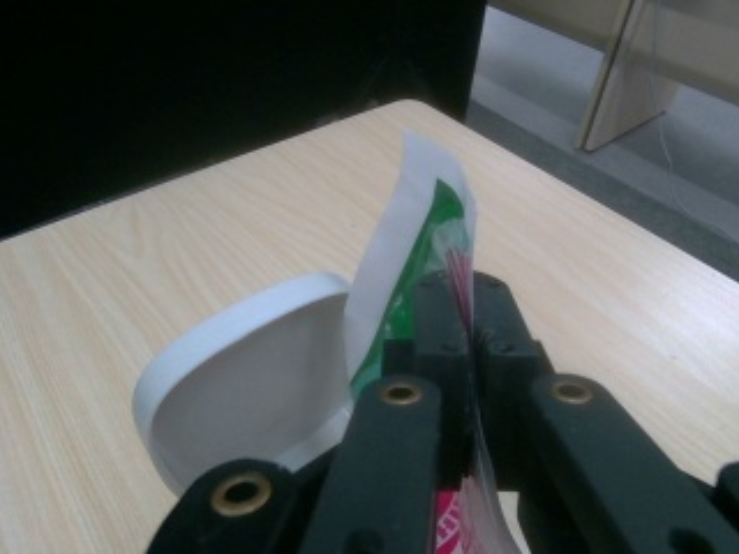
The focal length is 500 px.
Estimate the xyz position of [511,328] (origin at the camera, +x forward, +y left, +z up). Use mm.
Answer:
(86, -25, -9)

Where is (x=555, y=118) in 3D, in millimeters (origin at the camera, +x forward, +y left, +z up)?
(1942, -740, 629)

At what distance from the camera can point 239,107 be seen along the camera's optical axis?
2.973 ft

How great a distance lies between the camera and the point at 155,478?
0.287m

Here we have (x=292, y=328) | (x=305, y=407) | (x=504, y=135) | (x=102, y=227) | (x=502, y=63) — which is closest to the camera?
(x=292, y=328)

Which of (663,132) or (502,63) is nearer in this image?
(663,132)

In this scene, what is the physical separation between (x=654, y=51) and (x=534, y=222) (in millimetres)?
1400

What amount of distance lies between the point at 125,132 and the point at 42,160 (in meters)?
0.118

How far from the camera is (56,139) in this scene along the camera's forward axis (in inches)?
28.73

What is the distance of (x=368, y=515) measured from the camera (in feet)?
0.164

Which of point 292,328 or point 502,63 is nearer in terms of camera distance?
point 292,328

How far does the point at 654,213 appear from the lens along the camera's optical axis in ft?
5.021

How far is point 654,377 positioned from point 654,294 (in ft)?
0.277

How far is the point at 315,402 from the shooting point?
17.5 cm

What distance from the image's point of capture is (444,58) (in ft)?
4.122

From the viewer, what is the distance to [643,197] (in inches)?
62.50

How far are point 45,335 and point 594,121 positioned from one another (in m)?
1.737

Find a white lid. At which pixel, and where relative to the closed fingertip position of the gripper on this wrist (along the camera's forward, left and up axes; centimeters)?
[236,386], offset (3.0, 5.4, -2.4)
